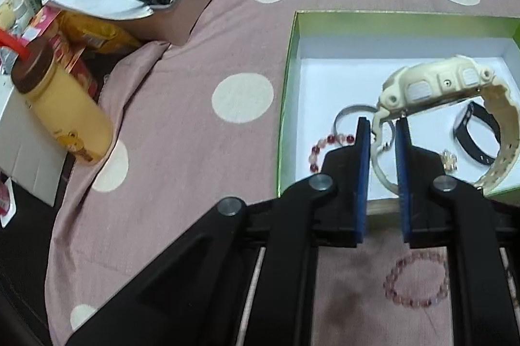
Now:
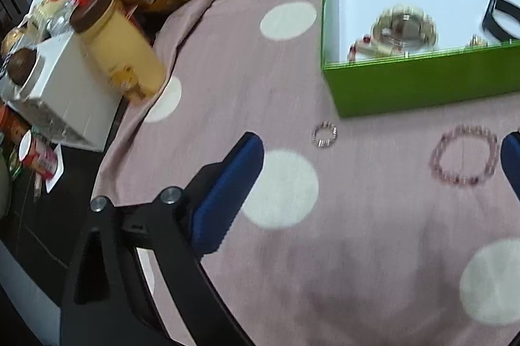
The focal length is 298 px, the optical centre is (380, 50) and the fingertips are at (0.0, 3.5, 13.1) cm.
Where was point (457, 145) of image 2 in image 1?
[414, 268]
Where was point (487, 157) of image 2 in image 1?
[441, 281]
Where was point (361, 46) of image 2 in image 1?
[324, 146]
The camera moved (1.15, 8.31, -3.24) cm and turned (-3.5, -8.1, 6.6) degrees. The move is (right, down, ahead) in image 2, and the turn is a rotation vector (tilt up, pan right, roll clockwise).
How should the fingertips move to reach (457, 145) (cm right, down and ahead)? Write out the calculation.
Match in image 1: (414, 268)
Lens distortion: too large to triangulate
Depth ≈ 23.2 cm
Right of the camera ≈ 6.4 cm
Down from the camera ≈ 7.9 cm
From the fingertips = (right, down, depth) - fingertips = (6.4, 7.9, 23.2) - (0.0, 3.5, 13.1) = (6.4, 4.4, 10.1) cm
Between the fingers? no
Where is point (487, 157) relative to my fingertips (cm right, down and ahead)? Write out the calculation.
Match in image 1: (441, 281)
Lens distortion: too large to triangulate
Depth ≈ 22.1 cm
Right of the camera ≈ 8.7 cm
Down from the camera ≈ 8.8 cm
From the fingertips = (right, down, depth) - fingertips = (8.7, 8.8, 22.1) - (0.0, 3.5, 13.1) = (8.7, 5.3, 9.0) cm
Between the fingers? no
